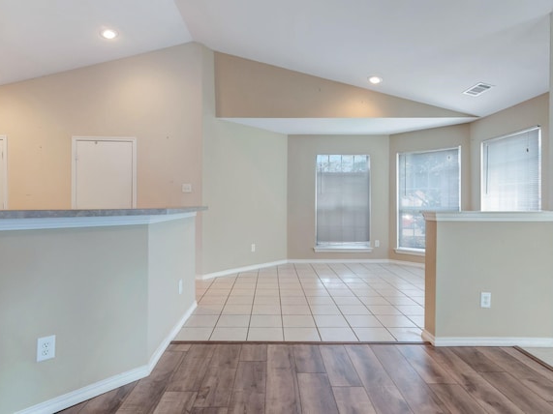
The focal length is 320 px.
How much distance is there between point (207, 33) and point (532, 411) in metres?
4.53

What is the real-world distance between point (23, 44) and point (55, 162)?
55.3 inches

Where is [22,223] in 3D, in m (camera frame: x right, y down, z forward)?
(-1.23, 0.08, 1.52)

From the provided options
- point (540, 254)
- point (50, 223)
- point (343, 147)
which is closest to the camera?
point (50, 223)

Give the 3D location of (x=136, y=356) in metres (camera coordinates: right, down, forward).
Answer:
(-0.87, 0.93, 1.95)

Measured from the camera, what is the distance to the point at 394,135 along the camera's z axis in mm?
5508

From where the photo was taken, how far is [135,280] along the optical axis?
1932mm

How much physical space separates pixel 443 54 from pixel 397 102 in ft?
3.95

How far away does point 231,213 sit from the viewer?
15.8 feet

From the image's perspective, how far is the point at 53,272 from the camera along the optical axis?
5.33 feet

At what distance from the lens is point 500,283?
7.89 feet

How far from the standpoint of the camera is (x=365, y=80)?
4.23 m

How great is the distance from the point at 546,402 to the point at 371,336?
1097mm

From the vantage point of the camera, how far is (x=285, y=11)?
3.09 m

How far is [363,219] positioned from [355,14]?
11.4ft

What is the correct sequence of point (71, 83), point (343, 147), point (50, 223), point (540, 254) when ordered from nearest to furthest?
point (50, 223) < point (540, 254) < point (71, 83) < point (343, 147)

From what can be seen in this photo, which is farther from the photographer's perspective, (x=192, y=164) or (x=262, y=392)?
(x=192, y=164)

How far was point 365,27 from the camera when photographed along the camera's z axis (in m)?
3.11

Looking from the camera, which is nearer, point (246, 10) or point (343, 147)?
point (246, 10)

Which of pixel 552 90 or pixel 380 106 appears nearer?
pixel 552 90

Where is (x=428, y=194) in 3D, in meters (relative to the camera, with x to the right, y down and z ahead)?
(2.54, -0.20, 5.28)

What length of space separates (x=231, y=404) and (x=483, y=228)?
215 cm

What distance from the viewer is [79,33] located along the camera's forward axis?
3.56 meters
